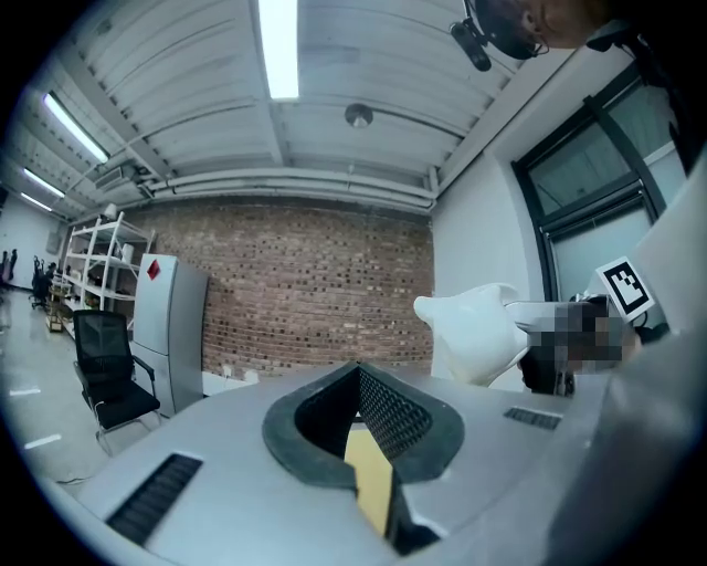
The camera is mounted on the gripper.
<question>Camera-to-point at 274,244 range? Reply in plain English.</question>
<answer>The point at 274,244 has a depth from the camera of 1.68 metres.</answer>
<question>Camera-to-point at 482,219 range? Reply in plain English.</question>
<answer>The point at 482,219 has a depth from the camera of 1.21 metres.</answer>
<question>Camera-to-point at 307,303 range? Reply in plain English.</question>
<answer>The point at 307,303 has a depth from the camera of 1.64 metres.</answer>
